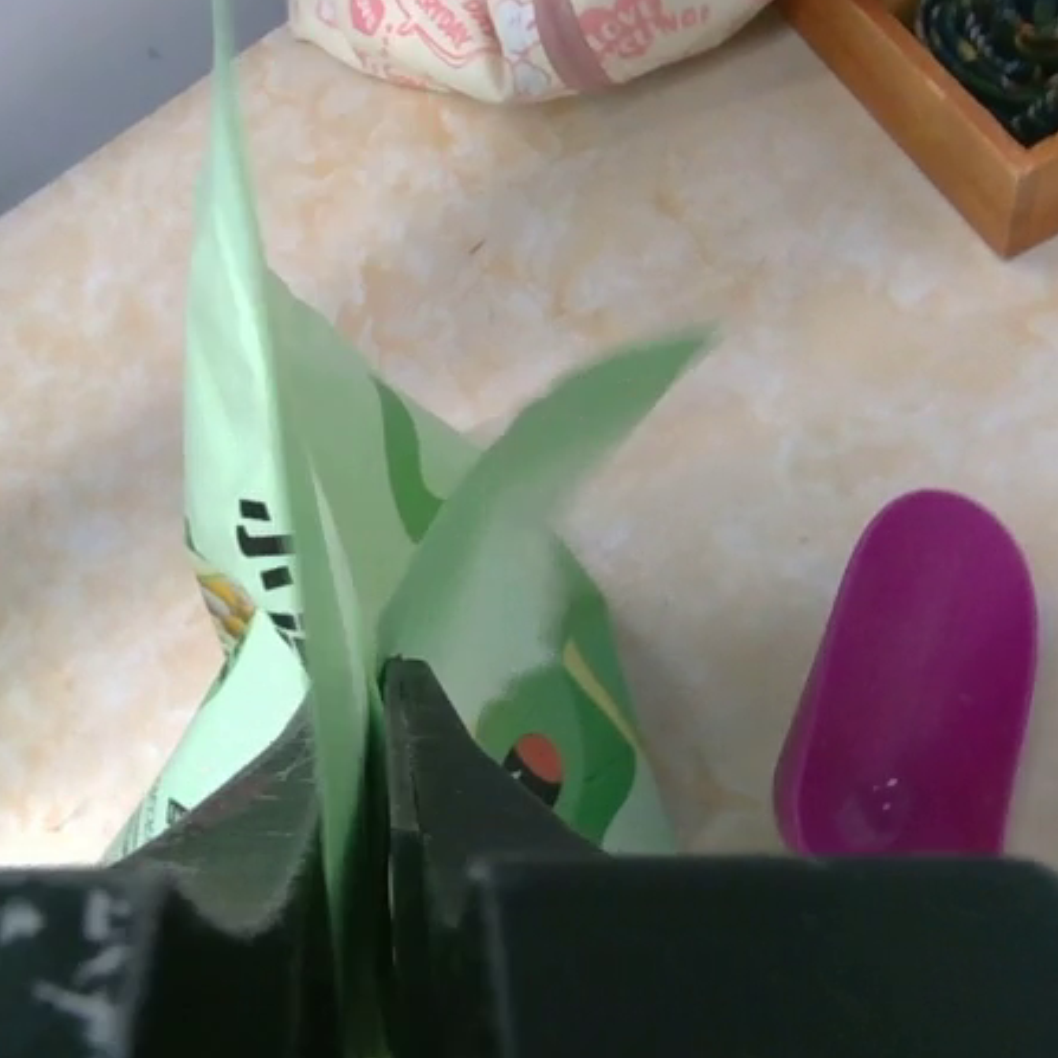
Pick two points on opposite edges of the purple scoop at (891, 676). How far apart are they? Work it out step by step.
Physical span: about 5.9 cm
Endpoints: (815, 661), (1028, 703)
Span in pixels = sqrt((1028 - 815)^2 + (703 - 661)^2) = 217 px
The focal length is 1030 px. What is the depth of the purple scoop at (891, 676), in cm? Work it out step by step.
Distance = focal length * physical span / span in pixels = 1030 * 5.9 / 217 = 28.0 cm
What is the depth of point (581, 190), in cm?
43.7
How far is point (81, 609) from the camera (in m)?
0.469
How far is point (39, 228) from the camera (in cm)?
58.3
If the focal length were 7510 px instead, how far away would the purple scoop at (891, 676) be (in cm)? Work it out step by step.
Distance = focal length * physical span / span in pixels = 7510 * 5.9 / 217 = 204.2 cm
